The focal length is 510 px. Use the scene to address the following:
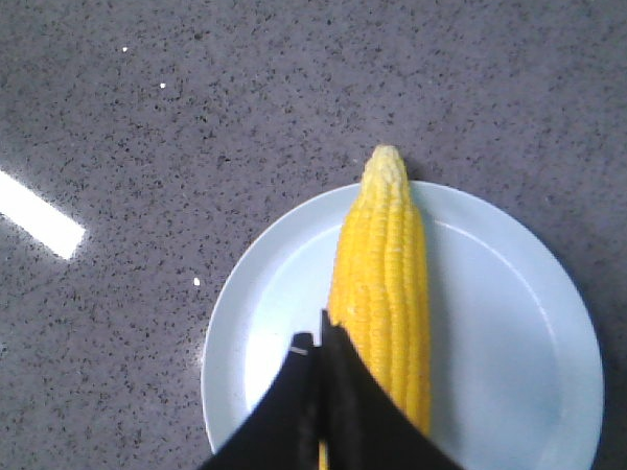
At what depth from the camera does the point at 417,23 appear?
0.306 m

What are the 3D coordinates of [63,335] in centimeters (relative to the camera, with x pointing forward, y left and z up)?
(31.1, 15.0, -6.0)

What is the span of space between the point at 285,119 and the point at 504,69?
0.416ft

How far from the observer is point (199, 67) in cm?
33.8

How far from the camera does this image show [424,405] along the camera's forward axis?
0.723 ft

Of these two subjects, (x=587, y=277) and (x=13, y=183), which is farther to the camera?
(x=13, y=183)

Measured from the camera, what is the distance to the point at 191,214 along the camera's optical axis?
0.311 meters

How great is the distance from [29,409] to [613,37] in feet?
1.268

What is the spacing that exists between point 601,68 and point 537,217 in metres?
0.089

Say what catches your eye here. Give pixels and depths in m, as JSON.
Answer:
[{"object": "plate", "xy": [505, 325], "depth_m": 0.247}, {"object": "corn", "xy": [385, 266], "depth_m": 0.225}]

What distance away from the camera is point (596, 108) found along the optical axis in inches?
10.50

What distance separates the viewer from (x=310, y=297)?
0.275 meters

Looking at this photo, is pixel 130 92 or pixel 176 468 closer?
pixel 176 468

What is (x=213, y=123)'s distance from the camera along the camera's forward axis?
1.063ft

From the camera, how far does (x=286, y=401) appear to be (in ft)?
0.274

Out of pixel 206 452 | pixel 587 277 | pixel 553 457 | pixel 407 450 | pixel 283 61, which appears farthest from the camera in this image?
pixel 283 61

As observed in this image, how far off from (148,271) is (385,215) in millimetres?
154

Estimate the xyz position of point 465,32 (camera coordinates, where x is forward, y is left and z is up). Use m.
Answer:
(0.297, -0.087, 0.116)
